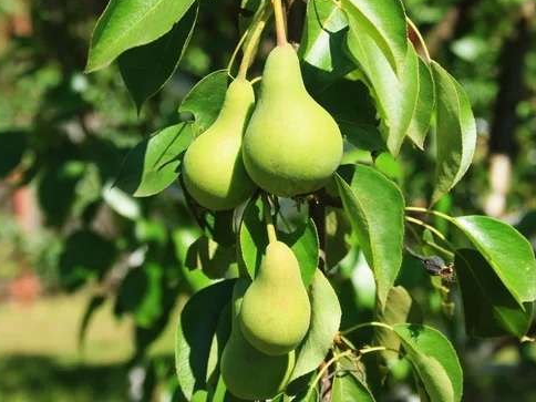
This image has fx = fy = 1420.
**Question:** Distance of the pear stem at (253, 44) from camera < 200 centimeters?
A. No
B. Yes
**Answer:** B

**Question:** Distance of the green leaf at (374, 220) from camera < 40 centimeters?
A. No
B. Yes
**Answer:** A

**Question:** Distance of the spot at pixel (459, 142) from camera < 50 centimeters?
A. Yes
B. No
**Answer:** B

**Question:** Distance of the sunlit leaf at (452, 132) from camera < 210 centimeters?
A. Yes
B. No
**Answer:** A

